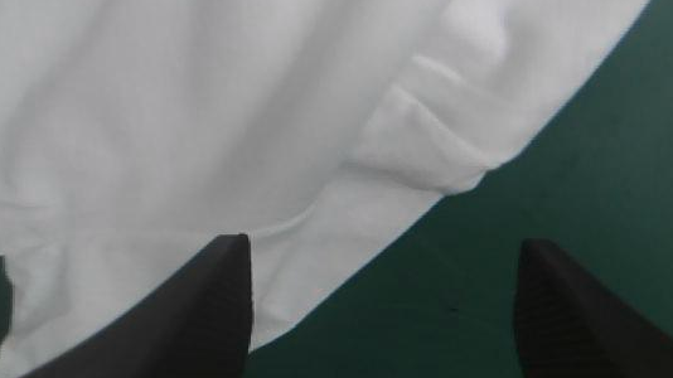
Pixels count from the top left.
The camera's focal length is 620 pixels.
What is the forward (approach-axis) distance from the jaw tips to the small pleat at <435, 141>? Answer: Around 4 cm forward.
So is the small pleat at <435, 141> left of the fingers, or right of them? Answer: For the small pleat at <435, 141>, it's right.
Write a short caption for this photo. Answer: A wrinkled white cloth lies on a dark green surface between two dark gripper fingers.
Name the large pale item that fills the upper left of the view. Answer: A piece of white cloth
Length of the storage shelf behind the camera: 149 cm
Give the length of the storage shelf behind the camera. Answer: 149 cm
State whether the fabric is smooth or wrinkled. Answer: Wrinkled, with some folds
